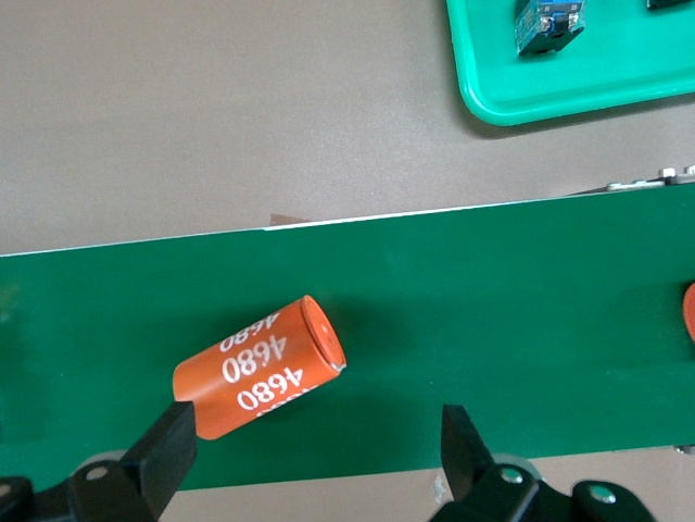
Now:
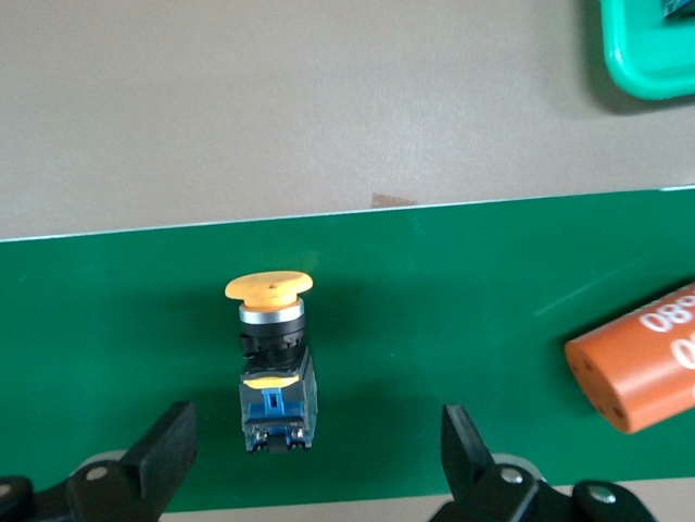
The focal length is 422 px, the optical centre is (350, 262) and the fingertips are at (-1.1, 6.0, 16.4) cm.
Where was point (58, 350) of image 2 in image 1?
out of view
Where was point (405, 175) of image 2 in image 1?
[299, 197]
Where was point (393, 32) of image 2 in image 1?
[283, 71]
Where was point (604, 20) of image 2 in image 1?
[457, 60]
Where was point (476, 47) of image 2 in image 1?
[357, 83]
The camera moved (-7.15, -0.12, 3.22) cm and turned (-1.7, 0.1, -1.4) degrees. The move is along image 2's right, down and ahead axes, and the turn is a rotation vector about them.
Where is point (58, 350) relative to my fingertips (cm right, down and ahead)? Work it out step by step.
In image 1: out of view, so can't triangulate
Estimated depth ≈ 20.7 cm
Right of the camera ≈ -14.5 cm
Down from the camera ≈ 4.4 cm
Offset = (right, down, depth) - fingertips = (-14.5, 4.4, 20.7) - (-1.1, 6.0, 16.4) = (-13.4, -1.6, 4.3) cm
Is that point where the fingertips would close? no
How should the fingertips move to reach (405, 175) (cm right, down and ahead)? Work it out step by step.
In image 1: (299, 197)
Lens distortion: small
Without the rotation = (299, 197) rotated by (1.7, -0.1, 1.4) degrees = (300, 183)
Disparity in x = 300 - 405 = -105 px
Pixels from centre = 300 - 350 = -50 px
Depth = (focal length * move right - pixels from centre * move ahead) / disparity = (422 * (-7.15) - (-50) * 3.22) / (-105) = (-3017.3 - (-161)) / (-105) = -2856.3 / (-105) = 27.2 cm
Right of the camera = (x - centre x) * depth / focal length = (405 - 350) * 27.2 / 422 = 3.5 cm
Down from the camera = (y - centre y) * depth / focal length = (175 - 262) * 27.2 / 422 = -5.6 cm
Offset = (right, down, depth) - fingertips = (3.5, -5.6, 27.2) - (-1.1, 6.0, 16.4) = (4.6, -11.6, 10.8) cm
Is that point where the fingertips would close? no
